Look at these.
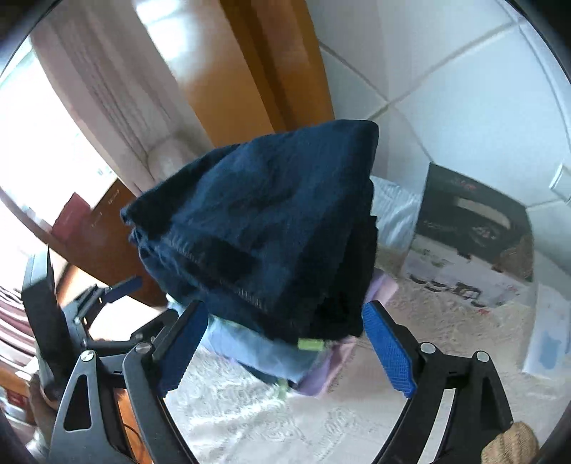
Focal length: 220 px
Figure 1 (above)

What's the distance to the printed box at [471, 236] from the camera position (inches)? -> 8.3 inches
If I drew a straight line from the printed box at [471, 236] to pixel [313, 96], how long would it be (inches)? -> 15.8 inches
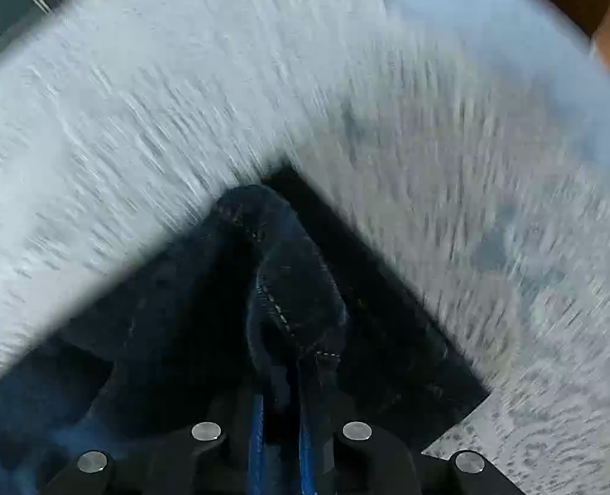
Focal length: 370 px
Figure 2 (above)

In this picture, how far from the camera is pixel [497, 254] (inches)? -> 5.8 inches
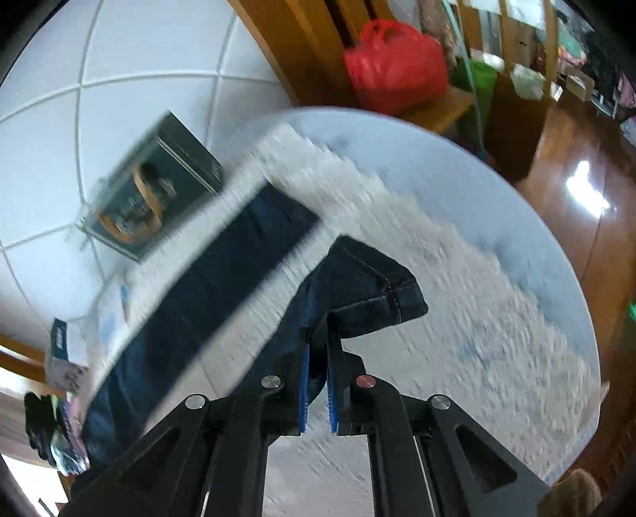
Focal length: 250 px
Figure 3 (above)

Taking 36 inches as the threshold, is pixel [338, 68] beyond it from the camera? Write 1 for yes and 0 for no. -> 0
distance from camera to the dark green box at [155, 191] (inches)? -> 13.8 inches
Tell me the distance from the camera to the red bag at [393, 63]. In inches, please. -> 17.4 inches
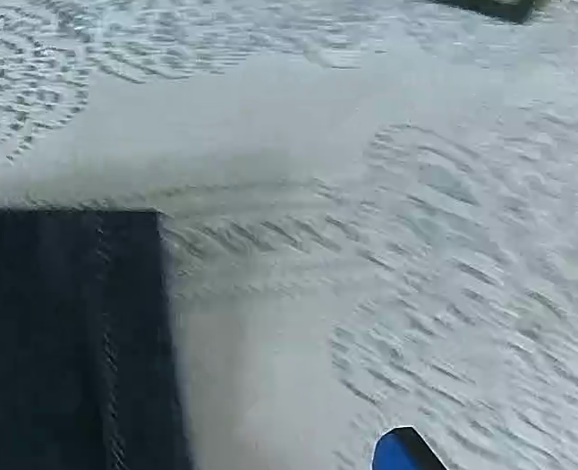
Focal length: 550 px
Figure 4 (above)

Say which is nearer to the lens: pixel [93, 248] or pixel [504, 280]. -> Pixel [93, 248]
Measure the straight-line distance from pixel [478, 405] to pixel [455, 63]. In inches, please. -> 4.5 inches
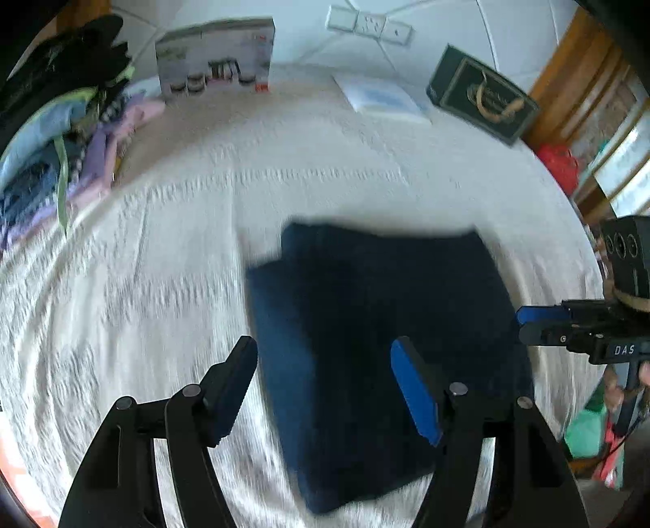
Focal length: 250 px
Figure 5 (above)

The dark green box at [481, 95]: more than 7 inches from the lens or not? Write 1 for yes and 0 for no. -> 1
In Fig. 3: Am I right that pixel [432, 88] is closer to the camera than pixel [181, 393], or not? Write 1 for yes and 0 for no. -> 0
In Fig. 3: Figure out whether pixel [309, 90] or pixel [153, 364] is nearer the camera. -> Pixel [153, 364]
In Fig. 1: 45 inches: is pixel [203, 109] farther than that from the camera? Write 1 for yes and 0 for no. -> 0
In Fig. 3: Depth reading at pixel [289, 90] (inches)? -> 23.3 inches
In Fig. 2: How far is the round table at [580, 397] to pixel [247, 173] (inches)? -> 7.6 inches
